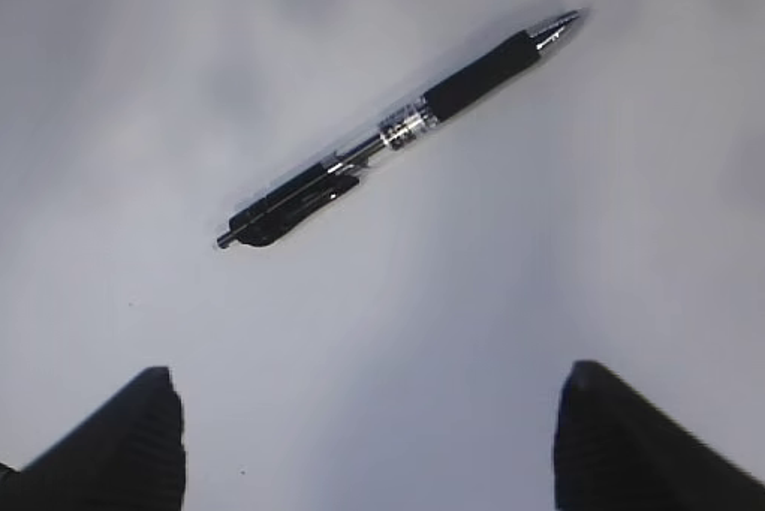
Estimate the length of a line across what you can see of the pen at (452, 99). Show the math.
Physical span ≈ 14.7 cm
Opposite edges: (224, 248), (582, 16)
Apparent span = √((582 − 224)² + (248 − 16)²) = 427 px
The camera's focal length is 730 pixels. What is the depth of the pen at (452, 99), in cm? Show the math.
Depth = focal length × physical span / apparent span = 730 × 14.7 / 427 = 25.1 cm
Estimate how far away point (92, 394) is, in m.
0.304
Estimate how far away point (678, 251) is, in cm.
24.7
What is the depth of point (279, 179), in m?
0.268
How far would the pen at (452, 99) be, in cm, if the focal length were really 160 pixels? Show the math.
Depth = focal length × physical span / apparent span = 160 × 14.7 / 427 = 5.5 cm
